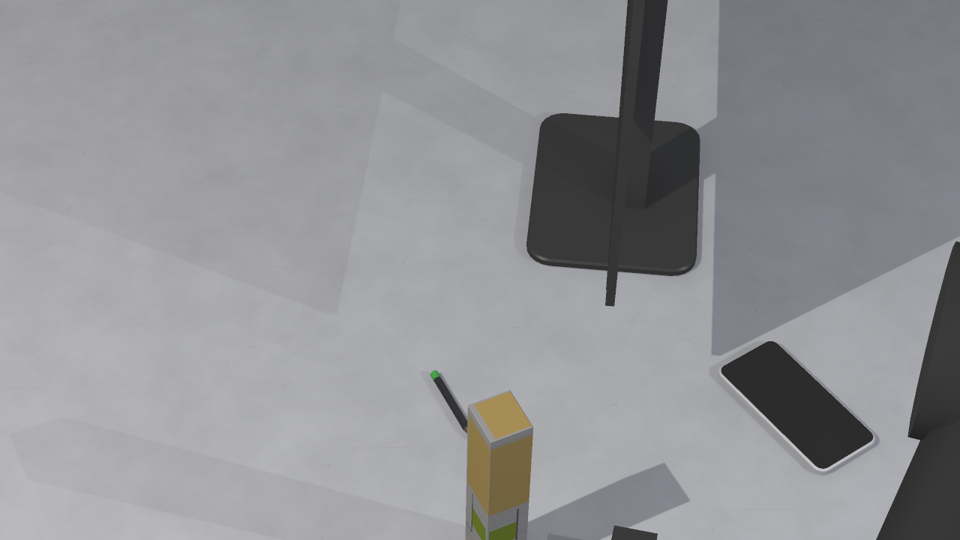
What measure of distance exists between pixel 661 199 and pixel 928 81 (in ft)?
1.206

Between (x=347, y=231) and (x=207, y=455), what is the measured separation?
308 mm

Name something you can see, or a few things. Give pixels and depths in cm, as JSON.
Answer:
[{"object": "monitor", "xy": [589, 171], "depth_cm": 198.7}]

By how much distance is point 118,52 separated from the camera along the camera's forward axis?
6.951 ft

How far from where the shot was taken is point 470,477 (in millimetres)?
1583

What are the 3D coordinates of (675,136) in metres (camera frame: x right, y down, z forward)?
(0.206, -0.141, 2.025)

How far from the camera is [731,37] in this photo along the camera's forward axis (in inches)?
84.80

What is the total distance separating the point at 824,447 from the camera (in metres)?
1.746

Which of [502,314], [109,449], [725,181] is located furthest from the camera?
[725,181]

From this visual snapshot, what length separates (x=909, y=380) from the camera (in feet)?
5.949

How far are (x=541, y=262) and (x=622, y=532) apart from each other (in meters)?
0.357

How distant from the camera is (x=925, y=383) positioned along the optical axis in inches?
37.69

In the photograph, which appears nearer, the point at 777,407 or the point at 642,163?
the point at 777,407

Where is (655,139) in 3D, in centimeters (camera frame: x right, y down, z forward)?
(18.5, -13.7, 202.2)

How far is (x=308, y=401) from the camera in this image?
178.4 cm

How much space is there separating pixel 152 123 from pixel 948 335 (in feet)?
4.100

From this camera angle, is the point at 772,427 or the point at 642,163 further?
the point at 642,163

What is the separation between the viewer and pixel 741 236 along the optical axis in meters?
1.940
